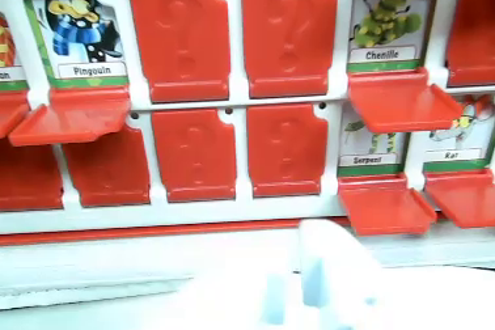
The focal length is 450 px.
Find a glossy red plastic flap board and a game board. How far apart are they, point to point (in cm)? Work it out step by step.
Glossy red plastic flap board: at (220, 88), depth ≈ 14.6 cm
Game board: at (220, 229), depth ≈ 18.1 cm
Gap across the image ≈ 4.9 cm
Depth gap = 18.1 - 14.6 = 3.5 cm
Straight-line distance = √(gap across the image² + depth gap²) = √(4.9² + 3.5²) = 6.0 cm
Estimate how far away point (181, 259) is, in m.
0.185
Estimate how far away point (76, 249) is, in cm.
18.4
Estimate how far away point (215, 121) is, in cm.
15.4
